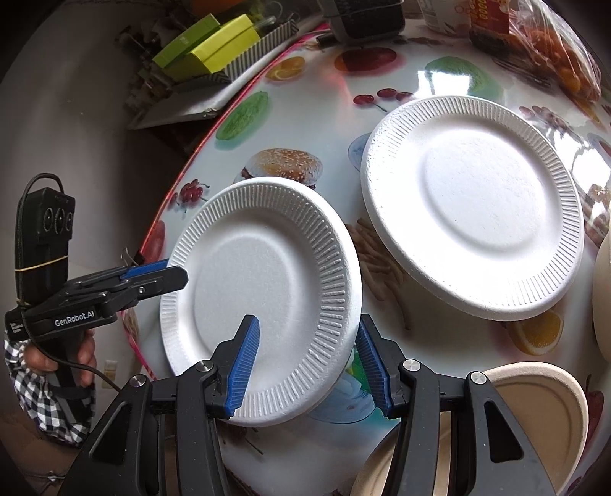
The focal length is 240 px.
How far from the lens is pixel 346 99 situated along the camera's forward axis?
195 millimetres

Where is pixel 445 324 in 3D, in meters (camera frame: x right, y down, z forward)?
(0.081, 0.037, 0.114)

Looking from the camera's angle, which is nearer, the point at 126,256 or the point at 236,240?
the point at 236,240

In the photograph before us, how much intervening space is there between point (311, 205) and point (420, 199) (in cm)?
7.0

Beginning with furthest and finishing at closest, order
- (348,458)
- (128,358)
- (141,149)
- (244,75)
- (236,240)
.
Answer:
(128,358)
(141,149)
(244,75)
(236,240)
(348,458)

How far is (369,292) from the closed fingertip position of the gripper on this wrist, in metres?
0.043

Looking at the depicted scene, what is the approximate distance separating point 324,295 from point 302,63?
32.7 cm

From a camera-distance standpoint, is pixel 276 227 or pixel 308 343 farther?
pixel 276 227

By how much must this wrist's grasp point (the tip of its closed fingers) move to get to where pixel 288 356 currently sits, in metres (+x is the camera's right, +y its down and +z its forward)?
(-0.011, 0.021, 0.001)

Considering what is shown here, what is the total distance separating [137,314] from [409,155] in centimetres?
33.3

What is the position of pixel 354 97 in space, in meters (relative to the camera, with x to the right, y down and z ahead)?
(0.050, -0.163, 0.193)

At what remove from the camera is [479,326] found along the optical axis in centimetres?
10.5

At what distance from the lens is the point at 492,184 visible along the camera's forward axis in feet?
0.380

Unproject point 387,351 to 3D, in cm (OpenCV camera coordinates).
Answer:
(3.4, 3.7, 8.6)

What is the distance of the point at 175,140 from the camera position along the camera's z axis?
80.7cm

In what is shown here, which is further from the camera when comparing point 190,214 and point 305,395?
point 190,214

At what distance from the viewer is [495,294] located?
3.68 inches

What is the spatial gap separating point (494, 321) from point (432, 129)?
5.58 inches

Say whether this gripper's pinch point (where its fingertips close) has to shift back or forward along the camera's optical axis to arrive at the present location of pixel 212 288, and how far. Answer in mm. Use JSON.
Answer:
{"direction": "forward", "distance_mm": 41}

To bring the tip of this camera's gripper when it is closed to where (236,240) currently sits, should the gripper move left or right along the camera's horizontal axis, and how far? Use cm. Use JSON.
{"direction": "left", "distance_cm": 5.2}

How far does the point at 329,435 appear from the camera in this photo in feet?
0.390

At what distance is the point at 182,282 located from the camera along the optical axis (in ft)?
0.543

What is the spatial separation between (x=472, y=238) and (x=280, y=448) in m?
0.189

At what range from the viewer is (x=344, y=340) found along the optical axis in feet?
0.363

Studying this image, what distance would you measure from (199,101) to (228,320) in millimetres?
458

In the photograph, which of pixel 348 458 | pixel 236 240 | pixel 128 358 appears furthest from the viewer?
pixel 128 358

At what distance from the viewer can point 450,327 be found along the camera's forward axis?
0.112 meters
